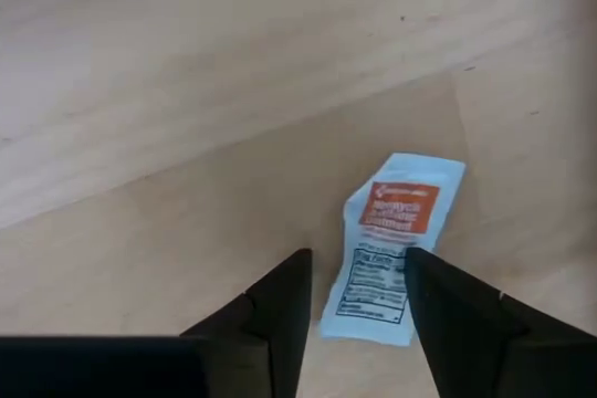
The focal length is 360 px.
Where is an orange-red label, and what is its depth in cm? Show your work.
Position in the image: (400, 202)
Edges: (368, 199), (431, 211)
Span in pixels = √((431 - 368)² + (211 - 199)²) = 64 px
Physical span ≈ 1.9 cm
Depth = focal length · physical span / span in pixels = 360 · 1.9 / 64 = 10.7 cm
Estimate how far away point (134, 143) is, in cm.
9.4
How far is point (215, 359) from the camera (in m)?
0.036
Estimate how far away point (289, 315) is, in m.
0.070
